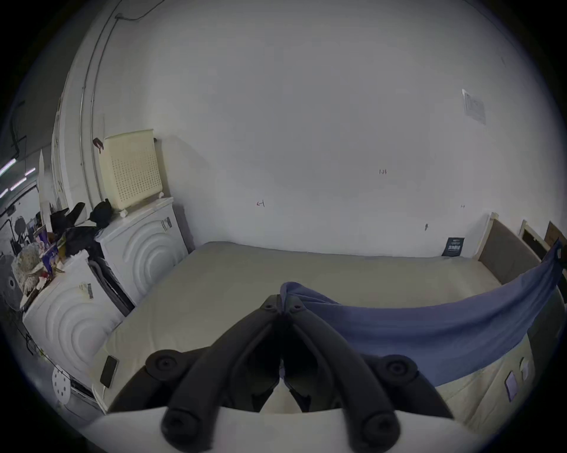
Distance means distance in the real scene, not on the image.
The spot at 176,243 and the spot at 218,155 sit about 64.5cm from each other.
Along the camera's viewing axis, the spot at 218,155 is 86.7cm out.
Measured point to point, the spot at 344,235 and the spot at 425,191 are 52.2cm apart.
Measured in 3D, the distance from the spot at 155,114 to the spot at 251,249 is 123.5cm.
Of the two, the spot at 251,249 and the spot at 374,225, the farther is the spot at 251,249.
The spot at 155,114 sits 80.5cm from the camera.
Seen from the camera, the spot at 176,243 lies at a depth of 99.4cm.
